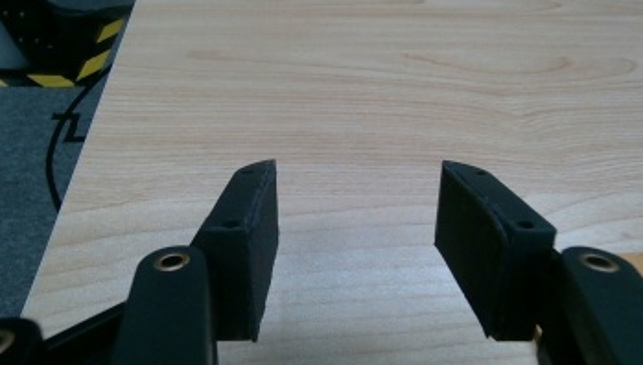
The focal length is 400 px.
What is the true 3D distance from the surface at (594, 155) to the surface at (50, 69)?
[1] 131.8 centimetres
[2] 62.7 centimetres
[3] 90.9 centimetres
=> [1]
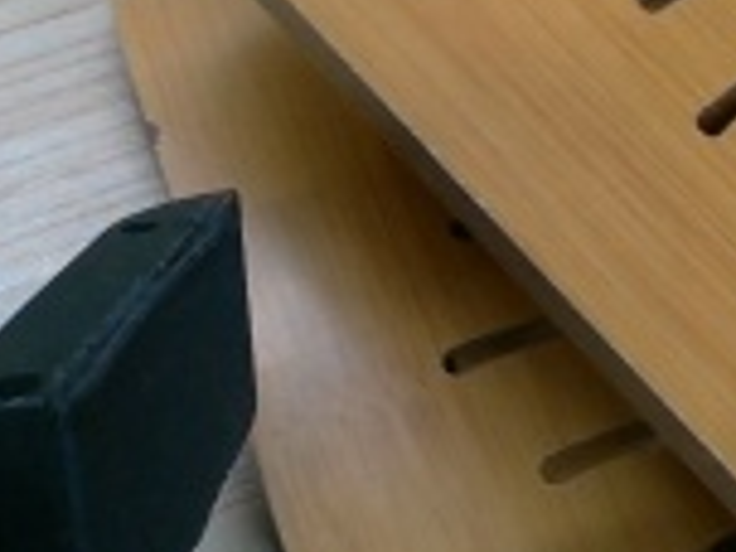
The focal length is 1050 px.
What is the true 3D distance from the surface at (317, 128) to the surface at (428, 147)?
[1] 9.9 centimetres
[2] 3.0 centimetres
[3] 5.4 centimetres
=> [2]
